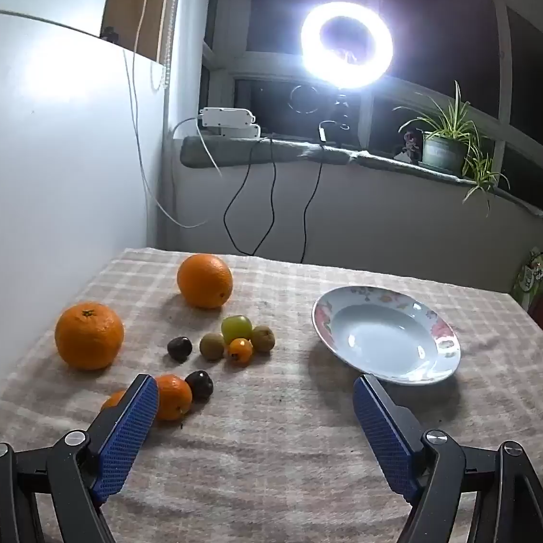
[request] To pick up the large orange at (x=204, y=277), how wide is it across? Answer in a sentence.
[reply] The physical width of the large orange at (x=204, y=277) comes out to 6.8 cm.
